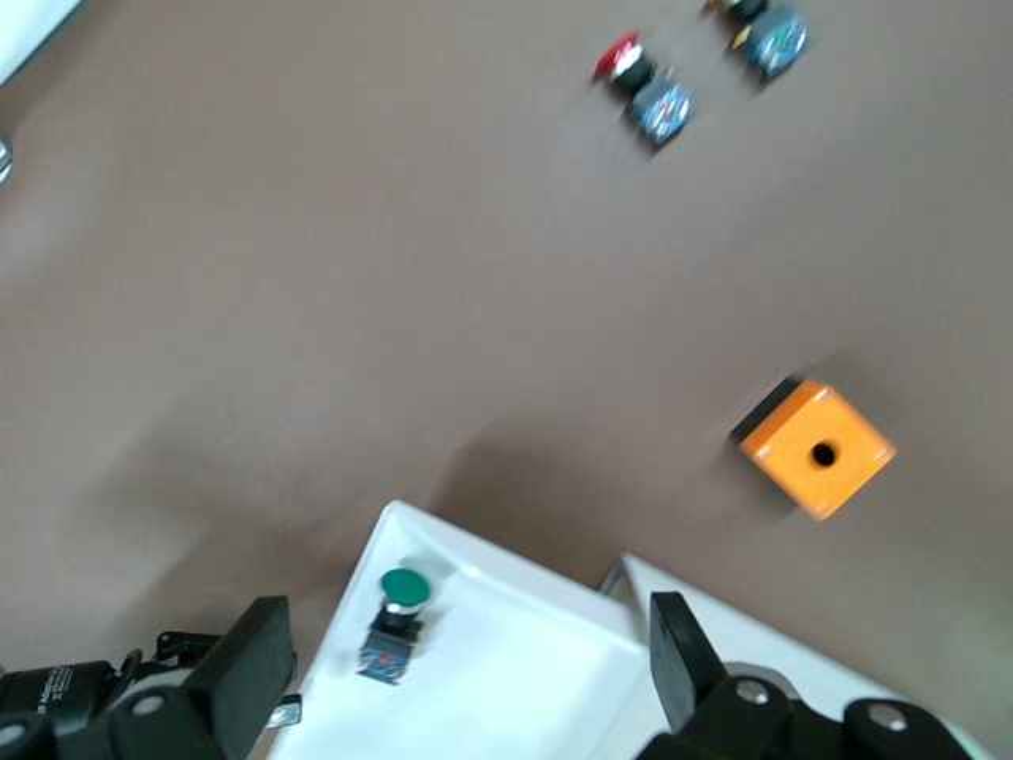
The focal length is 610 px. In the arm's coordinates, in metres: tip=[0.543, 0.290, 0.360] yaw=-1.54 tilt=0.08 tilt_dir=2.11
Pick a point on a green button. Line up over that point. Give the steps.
Green button: at (405, 586)
Going straight down, the gripper lands at: (524, 385)
Error right in the picture ≈ -0.085 m
Error up in the picture ≈ -0.132 m
Picture right, in the arm's axes = (cos(yaw), sin(yaw)) = (cos(-1.54), sin(-1.54)) = (0.031, -1.000)
Picture up, in the arm's axes = (-sin(yaw), cos(yaw)) = (1.000, 0.031)
Move = error right · picture right + error up · picture up = -0.085 · (0.031, -1.000) + (-0.132) · (1.000, 0.031) = (-0.135, 0.081) m
New position = tip + move = (0.543, 0.290) + (-0.135, 0.081) = (0.408, 0.371) m
Distance to move = √((-0.135)² + 0.081²) = 0.157 m
Lined up to begin with (within 0.02 m)? 0.157 ≥ 0.02, so no
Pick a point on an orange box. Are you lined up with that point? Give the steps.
Orange box: at (803, 436)
Going straight down, the gripper lands at: (524, 385)
Error right in the picture ≈ 0.210 m
Error up in the picture ≈ -0.028 m
Picture right, in the arm's axes = (cos(yaw), sin(yaw)) = (cos(-1.54), sin(-1.54)) = (0.031, -1.000)
Picture up, in the arm's axes = (-sin(yaw), cos(yaw)) = (1.000, 0.031)
Move = error right · picture right + error up · picture up = 0.210 · (0.031, -1.000) + (-0.028) · (1.000, 0.031) = (-0.021, -0.211) m
New position = tip + move = (0.543, 0.290) + (-0.021, -0.211) = (0.522, 0.079) m
Distance to move = √((-0.021)² + (-0.211)²) = 0.212 m
Lined up (within 0.02 m)? 0.212 ≥ 0.02, so no
